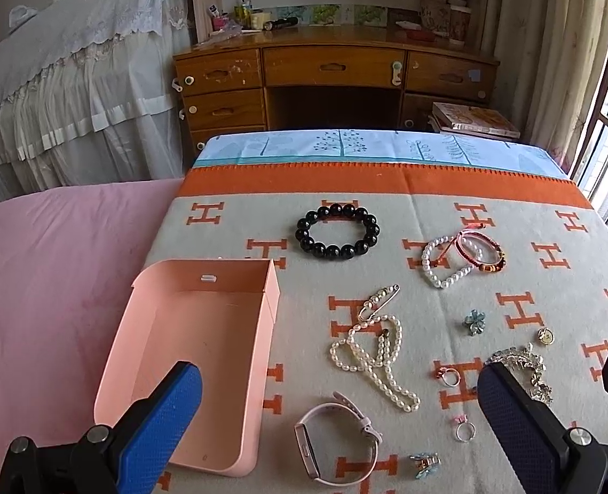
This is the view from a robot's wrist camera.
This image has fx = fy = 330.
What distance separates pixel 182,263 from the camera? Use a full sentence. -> From the viewpoint of this photo, pixel 182,263 is 295 mm away.
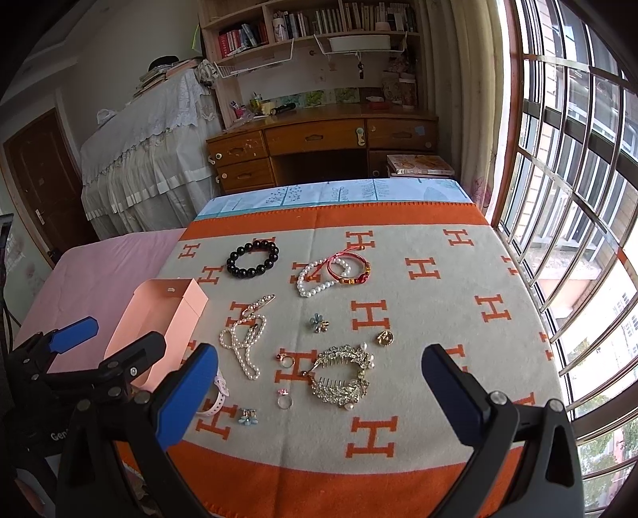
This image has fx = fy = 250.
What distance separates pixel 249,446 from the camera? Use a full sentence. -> From the viewpoint of this photo, pixel 249,446 is 204 mm away.
